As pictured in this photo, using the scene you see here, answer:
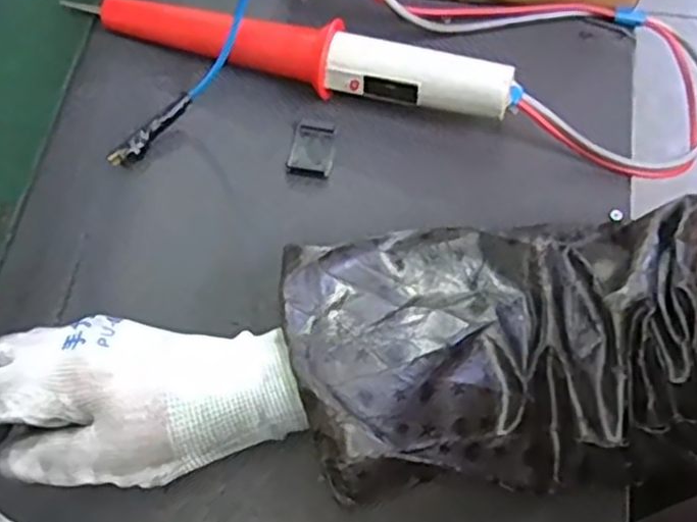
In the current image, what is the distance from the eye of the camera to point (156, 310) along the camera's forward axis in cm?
38.7

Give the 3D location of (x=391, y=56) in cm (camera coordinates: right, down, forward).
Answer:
(2.4, -11.4, 42.8)

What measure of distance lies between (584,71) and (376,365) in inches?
11.09

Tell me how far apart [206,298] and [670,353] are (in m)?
0.228

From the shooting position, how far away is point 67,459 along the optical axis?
301 mm

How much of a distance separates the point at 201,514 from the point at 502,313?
0.562 ft

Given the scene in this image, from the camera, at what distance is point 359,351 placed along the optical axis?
31.4 cm

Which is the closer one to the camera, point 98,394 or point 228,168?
point 98,394

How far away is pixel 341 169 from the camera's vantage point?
1.420 feet

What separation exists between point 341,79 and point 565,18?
0.161 m

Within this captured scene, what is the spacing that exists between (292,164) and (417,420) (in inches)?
7.16

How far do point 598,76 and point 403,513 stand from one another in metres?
0.312

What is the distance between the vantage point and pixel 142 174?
1.408 ft

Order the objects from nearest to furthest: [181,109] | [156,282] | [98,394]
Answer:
[98,394]
[156,282]
[181,109]

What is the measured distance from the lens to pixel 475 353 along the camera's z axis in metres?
0.322

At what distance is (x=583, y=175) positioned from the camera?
441 mm

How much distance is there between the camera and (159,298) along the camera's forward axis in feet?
1.281

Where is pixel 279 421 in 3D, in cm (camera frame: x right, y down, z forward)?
(-3.0, 7.0, 31.5)

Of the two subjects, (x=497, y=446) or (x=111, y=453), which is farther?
(x=497, y=446)

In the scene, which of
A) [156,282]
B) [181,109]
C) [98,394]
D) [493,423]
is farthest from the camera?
[181,109]

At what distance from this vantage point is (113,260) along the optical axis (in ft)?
1.320

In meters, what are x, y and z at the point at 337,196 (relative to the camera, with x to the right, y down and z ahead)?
(-0.007, -0.036, 0.426)

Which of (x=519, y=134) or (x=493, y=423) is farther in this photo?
(x=519, y=134)
